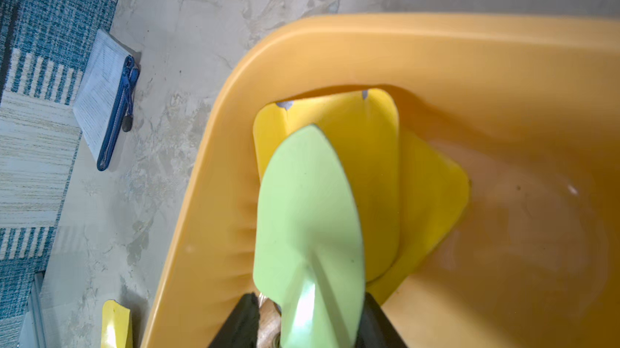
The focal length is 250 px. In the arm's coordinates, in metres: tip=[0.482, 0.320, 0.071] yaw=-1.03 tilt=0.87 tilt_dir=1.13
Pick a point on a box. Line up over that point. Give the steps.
Box: at (452, 36)
Spot straight below the gripper: (354, 285)
Gap right in the image ≈ 0.058 m
Gap up in the image ≈ 0.073 m
Image right, in the arm's axes = (cos(yaw), sin(yaw)) = (cos(-1.03), sin(-1.03)) = (0.515, -0.857)
Image up, in the arm's axes = (-sin(yaw), cos(yaw)) = (0.857, 0.515)
Move = gap right × image right + gap up × image up = 0.058 × (0.515, -0.857) + 0.073 × (0.857, 0.515) = (0.092, -0.012) m
Target = tip + move = (0.482, 0.320) + (0.092, -0.012) = (0.574, 0.308) m
Distance to move = √(0.092² + (-0.012)²) = 0.093 m
Lined up to begin with (within 0.02 m)? 0.093 ≥ 0.02, so no
